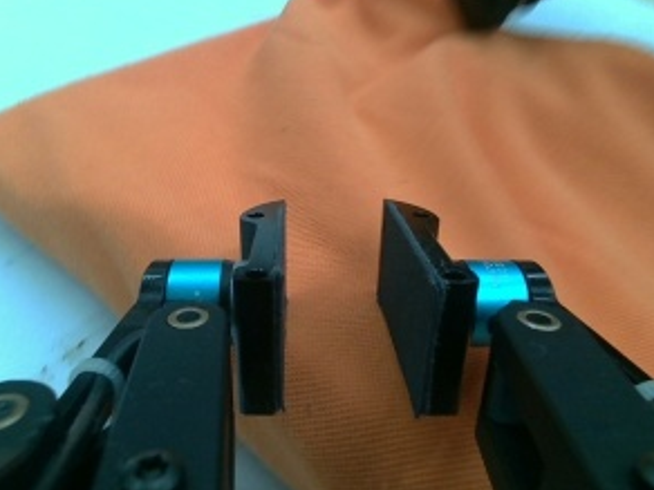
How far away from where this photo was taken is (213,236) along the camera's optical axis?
0.12 m

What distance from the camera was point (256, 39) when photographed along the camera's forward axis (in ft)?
0.65

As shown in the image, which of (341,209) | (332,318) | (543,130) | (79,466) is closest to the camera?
(79,466)

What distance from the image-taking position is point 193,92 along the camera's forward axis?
0.17 m

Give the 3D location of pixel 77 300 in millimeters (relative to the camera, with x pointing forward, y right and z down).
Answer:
(136, -73, 16)

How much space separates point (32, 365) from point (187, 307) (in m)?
0.08

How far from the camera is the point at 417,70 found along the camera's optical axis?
198mm

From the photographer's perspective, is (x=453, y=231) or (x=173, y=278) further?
(x=453, y=231)

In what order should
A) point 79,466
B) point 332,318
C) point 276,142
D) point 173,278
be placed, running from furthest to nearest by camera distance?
point 276,142, point 332,318, point 173,278, point 79,466

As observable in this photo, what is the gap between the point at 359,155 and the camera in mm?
162

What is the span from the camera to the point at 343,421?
0.316 feet

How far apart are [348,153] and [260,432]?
0.10 meters

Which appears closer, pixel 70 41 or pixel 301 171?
pixel 301 171

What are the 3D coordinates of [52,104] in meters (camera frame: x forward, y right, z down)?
(0.154, -0.091, -0.047)

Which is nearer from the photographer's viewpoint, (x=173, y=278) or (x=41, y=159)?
(x=173, y=278)

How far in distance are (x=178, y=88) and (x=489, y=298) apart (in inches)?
5.42

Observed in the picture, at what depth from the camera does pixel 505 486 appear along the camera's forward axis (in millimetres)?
73

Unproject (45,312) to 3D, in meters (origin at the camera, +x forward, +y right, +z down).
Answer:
(0.133, -0.081, 0.019)

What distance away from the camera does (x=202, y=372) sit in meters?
0.06

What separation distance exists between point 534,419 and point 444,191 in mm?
110

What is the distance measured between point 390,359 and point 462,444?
22 mm

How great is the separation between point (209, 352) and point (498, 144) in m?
0.15

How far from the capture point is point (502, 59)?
0.728 ft
